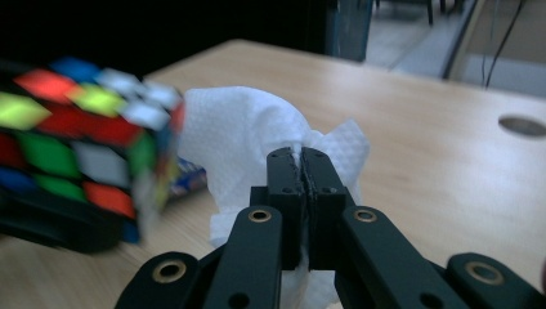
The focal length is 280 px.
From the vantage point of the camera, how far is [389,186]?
26.9cm

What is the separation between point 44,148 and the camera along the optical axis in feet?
0.31

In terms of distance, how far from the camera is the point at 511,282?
51 mm

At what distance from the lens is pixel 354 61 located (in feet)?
6.21

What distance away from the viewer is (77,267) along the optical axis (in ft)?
0.73

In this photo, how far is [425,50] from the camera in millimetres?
2193

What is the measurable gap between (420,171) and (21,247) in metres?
0.38

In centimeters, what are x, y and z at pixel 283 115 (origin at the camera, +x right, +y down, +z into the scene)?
(0.5, -1.6, 11.6)

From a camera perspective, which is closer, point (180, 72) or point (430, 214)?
point (430, 214)

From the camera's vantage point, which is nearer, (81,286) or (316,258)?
(316,258)

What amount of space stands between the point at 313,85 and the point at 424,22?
2.99 meters

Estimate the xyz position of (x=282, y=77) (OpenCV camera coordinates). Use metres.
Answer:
(0.018, -0.129, 0.475)

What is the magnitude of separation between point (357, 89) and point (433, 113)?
0.11m

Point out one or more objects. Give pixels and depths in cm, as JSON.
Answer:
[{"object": "crumpled white paper towel", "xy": [246, 135], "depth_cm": 11.8}, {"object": "cube", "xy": [83, 147], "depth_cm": 9.2}]

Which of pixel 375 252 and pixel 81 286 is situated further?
pixel 81 286

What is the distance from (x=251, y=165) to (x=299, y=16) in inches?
53.65

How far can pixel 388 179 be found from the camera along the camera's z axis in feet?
0.90

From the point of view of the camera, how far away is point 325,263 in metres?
0.08
